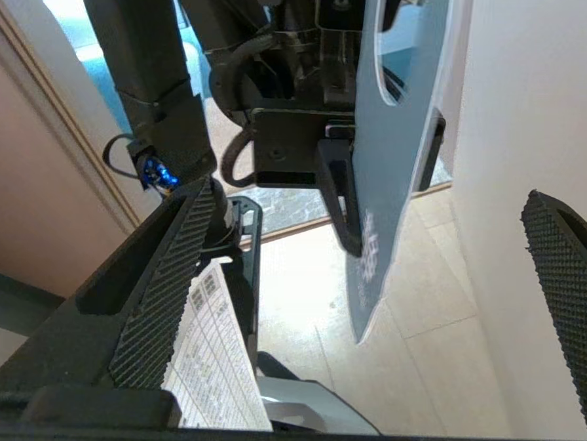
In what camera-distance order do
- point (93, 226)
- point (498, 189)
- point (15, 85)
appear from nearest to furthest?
point (498, 189)
point (15, 85)
point (93, 226)

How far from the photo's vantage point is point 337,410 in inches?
31.10

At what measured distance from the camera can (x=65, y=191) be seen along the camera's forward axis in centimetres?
112.8

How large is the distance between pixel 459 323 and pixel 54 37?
1186 millimetres

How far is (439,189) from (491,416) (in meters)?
0.70

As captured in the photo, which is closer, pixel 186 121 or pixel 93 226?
pixel 186 121

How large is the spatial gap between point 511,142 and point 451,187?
0.54 meters

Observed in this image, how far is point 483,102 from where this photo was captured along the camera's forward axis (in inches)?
32.06

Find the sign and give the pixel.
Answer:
(390, 179)

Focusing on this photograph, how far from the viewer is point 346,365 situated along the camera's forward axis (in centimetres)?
104.7

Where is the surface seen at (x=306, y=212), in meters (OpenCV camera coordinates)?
(0.045, -0.023, 1.419)

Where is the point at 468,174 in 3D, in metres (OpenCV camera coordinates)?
(0.424, -0.110, 1.000)

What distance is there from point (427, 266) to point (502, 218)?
40.3 centimetres

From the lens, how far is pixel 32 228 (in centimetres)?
108.1

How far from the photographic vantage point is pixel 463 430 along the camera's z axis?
88.3cm

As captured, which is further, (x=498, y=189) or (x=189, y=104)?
(x=498, y=189)

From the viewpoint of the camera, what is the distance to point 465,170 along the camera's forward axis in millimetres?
1025

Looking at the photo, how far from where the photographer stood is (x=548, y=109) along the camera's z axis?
1.760ft
